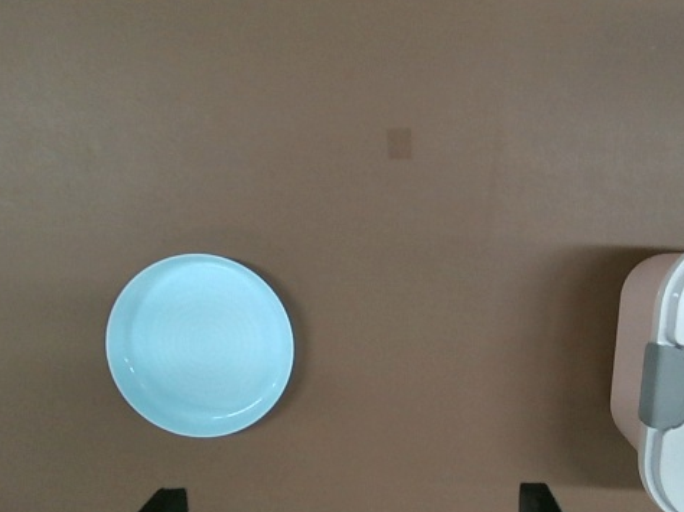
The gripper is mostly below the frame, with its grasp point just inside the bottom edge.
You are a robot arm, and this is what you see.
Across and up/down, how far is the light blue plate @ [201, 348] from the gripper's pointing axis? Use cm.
left by 18.5 centimeters, down by 3.6 centimeters
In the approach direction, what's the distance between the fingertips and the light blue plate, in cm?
approx. 40.1 centimeters
